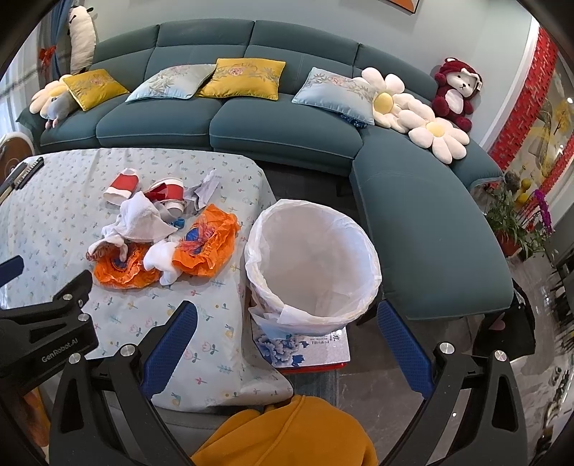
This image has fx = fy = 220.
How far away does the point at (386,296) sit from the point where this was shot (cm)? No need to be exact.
54 cm or so.
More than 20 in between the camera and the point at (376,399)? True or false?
true
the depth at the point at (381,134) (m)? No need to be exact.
1.00 m.
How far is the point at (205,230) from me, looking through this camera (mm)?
The point at (205,230) sits about 378 mm away.
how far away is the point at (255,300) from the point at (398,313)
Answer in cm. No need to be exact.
Roughly 30 cm in a straight line.
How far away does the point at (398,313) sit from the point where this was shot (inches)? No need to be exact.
The depth is 4 in.
